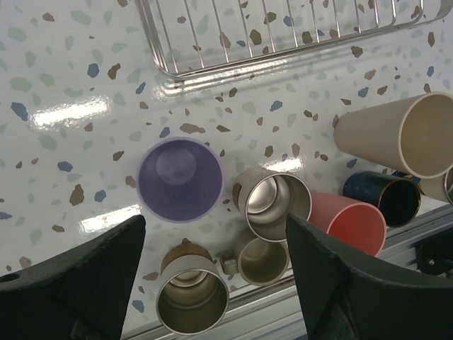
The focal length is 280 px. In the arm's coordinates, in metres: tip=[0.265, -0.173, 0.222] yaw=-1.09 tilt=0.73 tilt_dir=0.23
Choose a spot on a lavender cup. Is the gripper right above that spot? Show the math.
Lavender cup: at (180, 178)
Going straight down, the gripper lands at: (187, 169)
Offset right in the image ~ -0.010 m
Offset up in the image ~ -0.012 m
Image right, in the arm's axes = (cos(yaw), sin(yaw)) = (cos(-1.09), sin(-1.09)) = (0.462, -0.887)
Image up, in the arm's axes = (-sin(yaw), cos(yaw)) = (0.887, 0.462)
Move = offset right * image right + offset up * image up = -0.010 * (0.462, -0.887) + (-0.012) * (0.887, 0.462) = (-0.015, 0.003) m
New position = tip + move = (0.265, -0.173) + (-0.015, 0.003) = (0.250, -0.170) m
Length of the move = sqrt((-0.015)**2 + 0.003**2) = 0.015 m
Lined up (within 0.02 m)? 0.015 < 0.02, so yes
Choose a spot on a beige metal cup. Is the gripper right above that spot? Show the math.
Beige metal cup: at (192, 297)
Going straight down, the gripper lands at: (187, 169)
Offset right in the image ~ 0.002 m
Offset up in the image ~ -0.161 m
Image right, in the arm's axes = (cos(yaw), sin(yaw)) = (cos(-1.09), sin(-1.09)) = (0.462, -0.887)
Image up, in the arm's axes = (-sin(yaw), cos(yaw)) = (0.887, 0.462)
Move = offset right * image right + offset up * image up = 0.002 * (0.462, -0.887) + (-0.161) * (0.887, 0.462) = (-0.142, -0.076) m
New position = tip + move = (0.265, -0.173) + (-0.142, -0.076) = (0.123, -0.249) m
Length of the move = sqrt((-0.142)**2 + (-0.076)**2) = 0.161 m
Lined up (within 0.02 m)? 0.161 >= 0.02, so no
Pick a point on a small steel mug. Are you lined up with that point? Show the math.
Small steel mug: at (262, 261)
Going straight down, the gripper lands at: (187, 169)
Offset right in the image ~ 0.098 m
Offset up in the image ~ -0.128 m
Image right, in the arm's axes = (cos(yaw), sin(yaw)) = (cos(-1.09), sin(-1.09)) = (0.462, -0.887)
Image up, in the arm's axes = (-sin(yaw), cos(yaw)) = (0.887, 0.462)
Move = offset right * image right + offset up * image up = 0.098 * (0.462, -0.887) + (-0.128) * (0.887, 0.462) = (-0.068, -0.146) m
New position = tip + move = (0.265, -0.173) + (-0.068, -0.146) = (0.197, -0.319) m
Length of the move = sqrt((-0.068)**2 + (-0.146)**2) = 0.161 m
Lined up (within 0.02 m)? 0.161 >= 0.02, so no
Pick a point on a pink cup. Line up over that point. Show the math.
Pink cup: at (352, 221)
Going straight down, the gripper lands at: (187, 169)
Offset right in the image ~ 0.199 m
Offset up in the image ~ -0.063 m
Image right, in the arm's axes = (cos(yaw), sin(yaw)) = (cos(-1.09), sin(-1.09)) = (0.462, -0.887)
Image up, in the arm's axes = (-sin(yaw), cos(yaw)) = (0.887, 0.462)
Move = offset right * image right + offset up * image up = 0.199 * (0.462, -0.887) + (-0.063) * (0.887, 0.462) = (0.036, -0.206) m
New position = tip + move = (0.265, -0.173) + (0.036, -0.206) = (0.301, -0.379) m
Length of the move = sqrt(0.036**2 + (-0.206)**2) = 0.209 m
Already lined up (within 0.02 m)? 0.209 >= 0.02, so no
